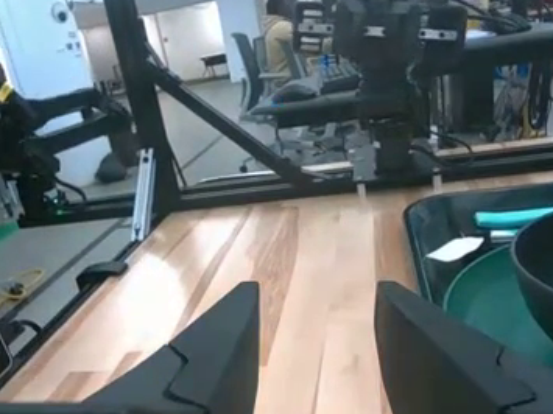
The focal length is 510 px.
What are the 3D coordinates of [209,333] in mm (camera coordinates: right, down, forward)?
(-10, 20, 78)

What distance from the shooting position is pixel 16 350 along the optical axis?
0.47m

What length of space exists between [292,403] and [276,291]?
16.4 cm

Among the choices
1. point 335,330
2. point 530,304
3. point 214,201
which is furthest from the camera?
point 214,201

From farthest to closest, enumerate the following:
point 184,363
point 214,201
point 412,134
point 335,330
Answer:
point 214,201, point 412,134, point 335,330, point 184,363

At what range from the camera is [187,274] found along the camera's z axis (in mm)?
579

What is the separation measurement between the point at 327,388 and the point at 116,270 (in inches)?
13.63

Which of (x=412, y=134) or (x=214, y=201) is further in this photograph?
(x=214, y=201)

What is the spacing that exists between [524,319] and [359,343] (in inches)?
4.95

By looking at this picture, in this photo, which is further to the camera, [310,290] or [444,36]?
[444,36]

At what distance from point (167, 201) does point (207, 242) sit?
0.569 feet

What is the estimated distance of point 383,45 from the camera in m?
0.54

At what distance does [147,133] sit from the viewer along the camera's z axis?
0.78 meters

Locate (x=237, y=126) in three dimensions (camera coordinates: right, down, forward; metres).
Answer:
(-0.058, -0.119, 0.758)

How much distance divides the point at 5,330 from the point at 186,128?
1.466 ft

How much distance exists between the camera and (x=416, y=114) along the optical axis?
71.7cm

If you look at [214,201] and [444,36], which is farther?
[214,201]

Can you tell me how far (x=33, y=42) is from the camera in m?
3.23

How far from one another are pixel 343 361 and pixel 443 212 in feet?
0.95

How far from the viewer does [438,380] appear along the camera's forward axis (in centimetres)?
7.5

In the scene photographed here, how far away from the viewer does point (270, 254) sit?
23.57 inches

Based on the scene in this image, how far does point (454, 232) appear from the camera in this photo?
0.56 m

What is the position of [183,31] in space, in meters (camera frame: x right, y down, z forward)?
(-0.699, -1.306, 3.787)
